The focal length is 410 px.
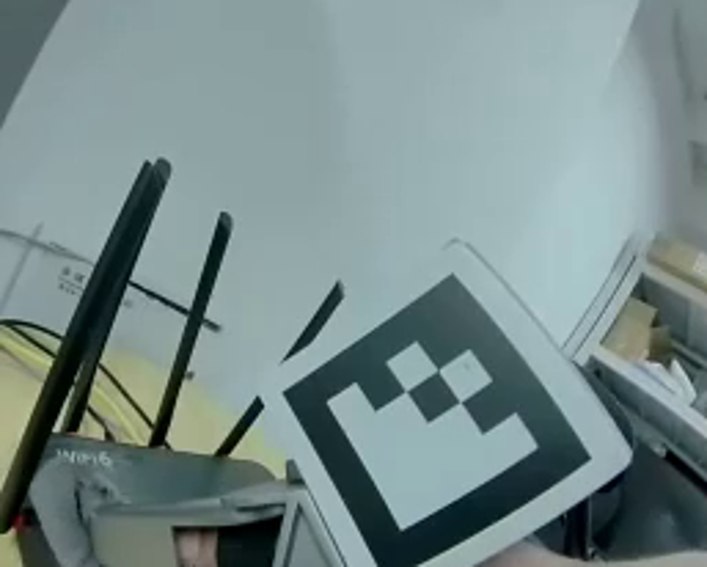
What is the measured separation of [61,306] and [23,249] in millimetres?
93

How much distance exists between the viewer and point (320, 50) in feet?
1.926

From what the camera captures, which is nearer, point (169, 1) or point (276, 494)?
point (276, 494)

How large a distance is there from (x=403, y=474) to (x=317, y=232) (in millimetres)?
609

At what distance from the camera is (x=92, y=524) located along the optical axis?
0.134m

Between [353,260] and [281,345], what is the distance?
0.191 m

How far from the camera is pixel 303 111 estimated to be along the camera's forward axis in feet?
1.971

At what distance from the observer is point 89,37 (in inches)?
15.64

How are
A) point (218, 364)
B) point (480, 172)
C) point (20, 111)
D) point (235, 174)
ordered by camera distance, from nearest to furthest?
point (20, 111) → point (235, 174) → point (218, 364) → point (480, 172)

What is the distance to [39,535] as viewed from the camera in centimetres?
13.7

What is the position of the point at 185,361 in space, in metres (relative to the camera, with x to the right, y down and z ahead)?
(-0.118, 0.055, 0.280)

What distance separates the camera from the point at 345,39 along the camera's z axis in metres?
0.605

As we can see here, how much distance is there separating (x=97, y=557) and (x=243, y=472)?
0.218m

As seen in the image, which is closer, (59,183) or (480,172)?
(59,183)

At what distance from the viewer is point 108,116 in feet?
1.442

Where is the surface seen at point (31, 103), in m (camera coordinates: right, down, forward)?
(-0.340, -0.233, 0.377)

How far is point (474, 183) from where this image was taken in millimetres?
868

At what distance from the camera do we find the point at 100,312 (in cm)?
15.3

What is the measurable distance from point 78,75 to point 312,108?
0.318 m

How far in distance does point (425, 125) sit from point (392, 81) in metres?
0.101

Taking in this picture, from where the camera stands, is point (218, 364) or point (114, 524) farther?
point (218, 364)

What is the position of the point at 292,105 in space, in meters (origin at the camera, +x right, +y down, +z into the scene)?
(-0.071, -0.249, 0.587)

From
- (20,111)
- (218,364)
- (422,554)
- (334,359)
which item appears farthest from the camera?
(218,364)
